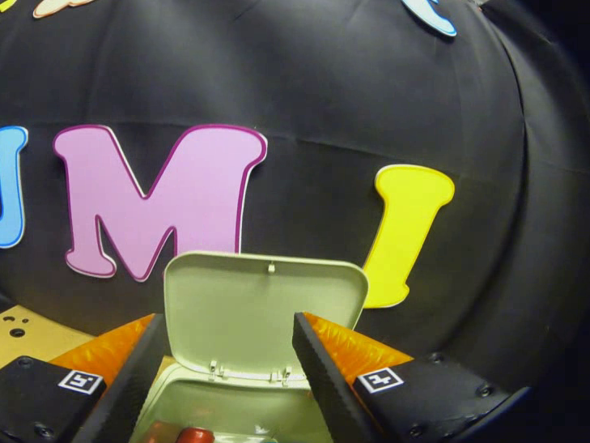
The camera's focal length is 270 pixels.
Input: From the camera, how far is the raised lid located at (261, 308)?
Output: 222 millimetres
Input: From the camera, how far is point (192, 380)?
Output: 225 millimetres
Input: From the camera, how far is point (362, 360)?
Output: 93 millimetres
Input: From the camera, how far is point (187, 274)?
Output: 205 millimetres
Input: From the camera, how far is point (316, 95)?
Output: 324 millimetres
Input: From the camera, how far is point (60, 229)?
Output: 319 millimetres
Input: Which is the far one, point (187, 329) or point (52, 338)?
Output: point (52, 338)
